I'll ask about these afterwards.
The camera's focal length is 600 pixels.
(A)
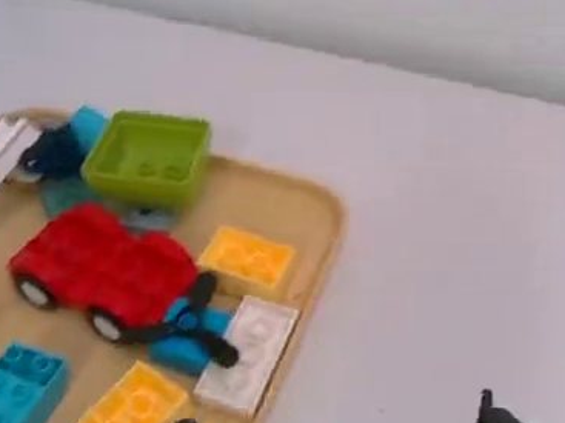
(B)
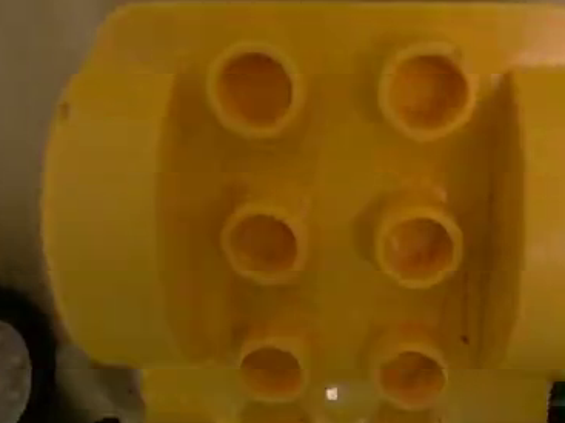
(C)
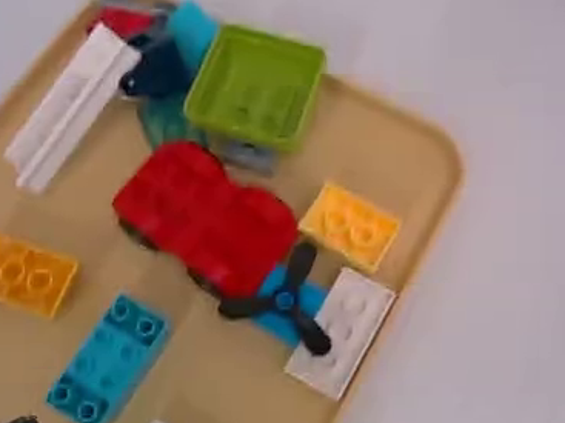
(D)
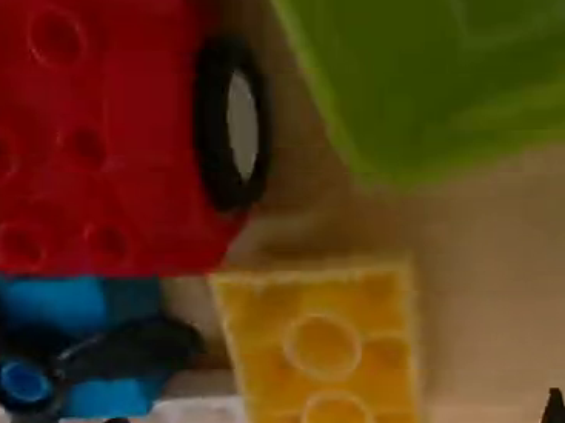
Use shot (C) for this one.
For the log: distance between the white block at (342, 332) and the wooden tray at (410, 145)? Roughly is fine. 12 cm
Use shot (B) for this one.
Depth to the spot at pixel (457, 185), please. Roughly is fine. 6 cm
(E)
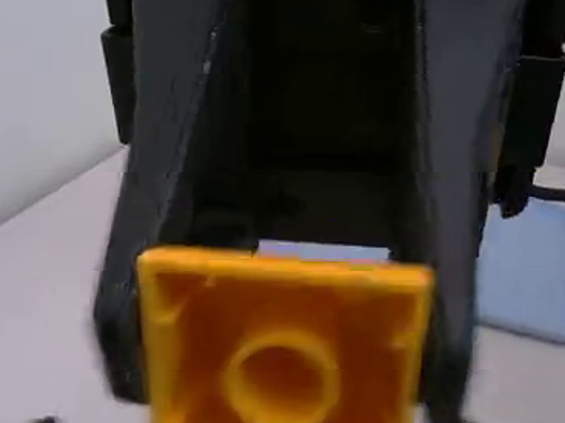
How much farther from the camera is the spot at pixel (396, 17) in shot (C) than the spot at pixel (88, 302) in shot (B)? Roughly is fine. 34 cm
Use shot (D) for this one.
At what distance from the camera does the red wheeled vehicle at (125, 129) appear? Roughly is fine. 8 cm
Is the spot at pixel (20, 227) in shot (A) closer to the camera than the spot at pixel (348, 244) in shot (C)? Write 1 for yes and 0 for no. 0
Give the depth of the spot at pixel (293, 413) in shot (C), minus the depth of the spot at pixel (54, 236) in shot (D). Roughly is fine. 21 cm
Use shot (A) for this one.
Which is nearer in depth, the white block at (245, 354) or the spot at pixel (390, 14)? the white block at (245, 354)
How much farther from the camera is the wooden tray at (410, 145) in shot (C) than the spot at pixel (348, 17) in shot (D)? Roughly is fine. 30 cm
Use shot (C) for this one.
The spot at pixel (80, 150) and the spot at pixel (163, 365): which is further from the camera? the spot at pixel (80, 150)
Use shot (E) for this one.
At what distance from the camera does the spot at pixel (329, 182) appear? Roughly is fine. 14 cm
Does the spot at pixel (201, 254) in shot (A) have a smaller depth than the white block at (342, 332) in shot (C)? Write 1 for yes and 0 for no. 0
